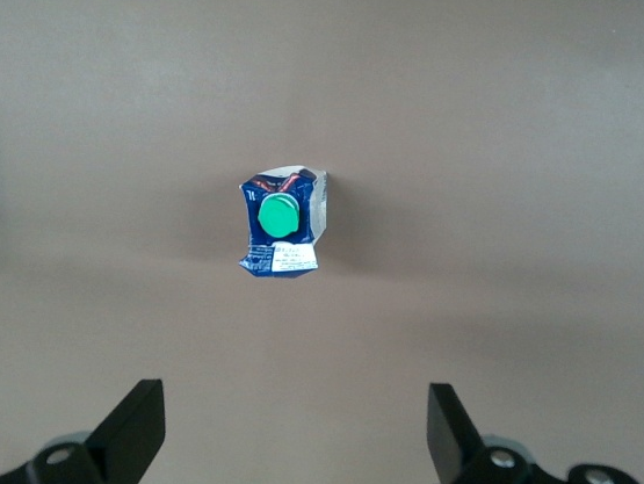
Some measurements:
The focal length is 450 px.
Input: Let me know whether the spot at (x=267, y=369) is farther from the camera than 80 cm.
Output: No.
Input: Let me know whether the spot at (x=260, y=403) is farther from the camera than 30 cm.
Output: Yes.
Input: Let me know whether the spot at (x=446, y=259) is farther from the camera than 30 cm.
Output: Yes.
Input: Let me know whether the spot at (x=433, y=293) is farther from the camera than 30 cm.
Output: Yes.
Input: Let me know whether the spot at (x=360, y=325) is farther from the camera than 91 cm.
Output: No.
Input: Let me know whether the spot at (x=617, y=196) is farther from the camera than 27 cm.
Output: Yes.
